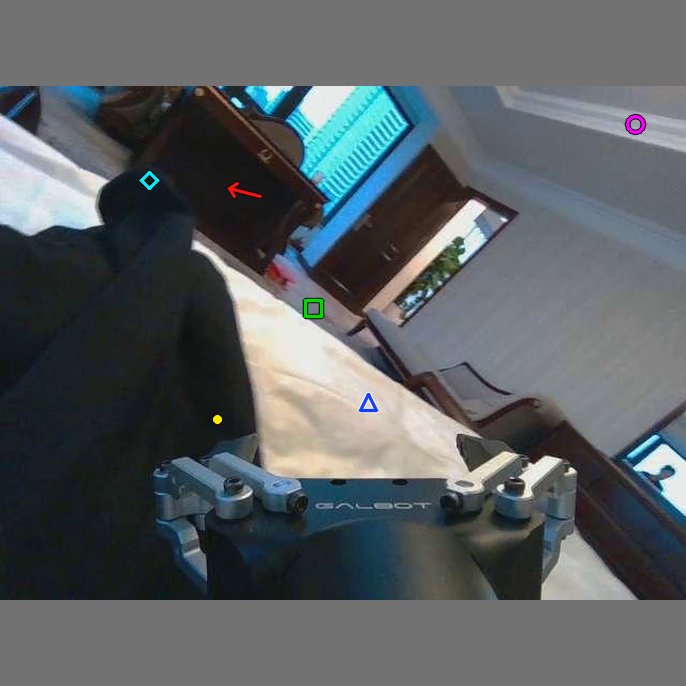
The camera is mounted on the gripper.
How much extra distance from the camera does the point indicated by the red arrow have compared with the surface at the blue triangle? 246 centimetres
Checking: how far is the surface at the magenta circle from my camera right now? 280 centimetres
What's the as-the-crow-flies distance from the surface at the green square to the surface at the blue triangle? 338 centimetres
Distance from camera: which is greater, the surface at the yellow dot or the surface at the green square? the surface at the green square
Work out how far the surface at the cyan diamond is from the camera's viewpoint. 36 centimetres
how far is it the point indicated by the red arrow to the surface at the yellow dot 306 centimetres
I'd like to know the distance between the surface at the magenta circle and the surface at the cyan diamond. 352 centimetres
